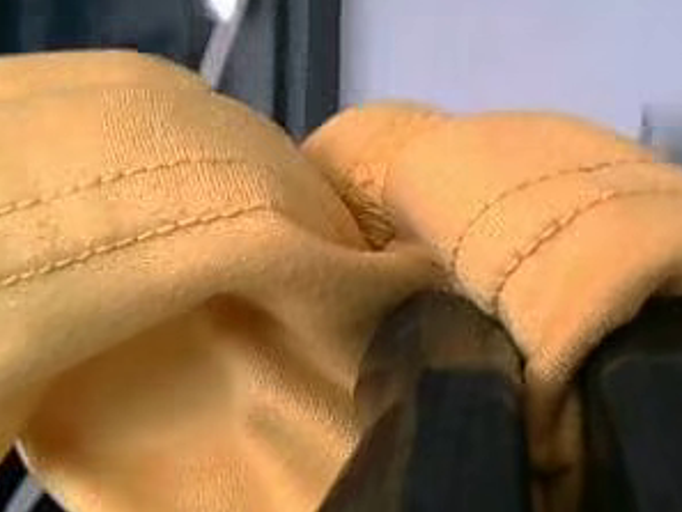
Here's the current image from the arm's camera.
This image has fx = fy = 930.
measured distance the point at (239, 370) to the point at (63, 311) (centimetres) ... 2
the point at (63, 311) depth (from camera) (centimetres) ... 9
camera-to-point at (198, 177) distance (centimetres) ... 9
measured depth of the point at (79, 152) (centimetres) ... 9
